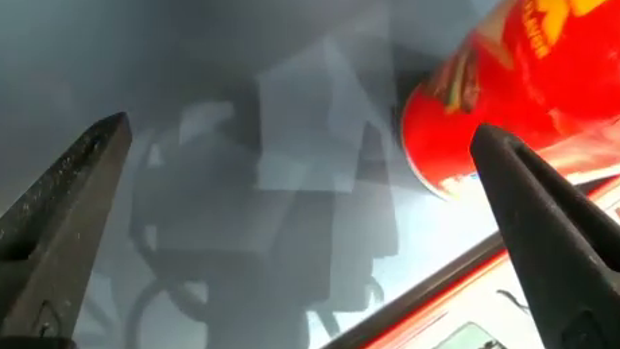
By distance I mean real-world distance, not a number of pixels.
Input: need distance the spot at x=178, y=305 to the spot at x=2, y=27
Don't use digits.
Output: sixteen centimetres
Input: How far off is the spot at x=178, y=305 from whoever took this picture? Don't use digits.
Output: nineteen centimetres
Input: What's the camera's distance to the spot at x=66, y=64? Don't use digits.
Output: twenty centimetres
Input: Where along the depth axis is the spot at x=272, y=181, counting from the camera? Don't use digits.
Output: twenty centimetres
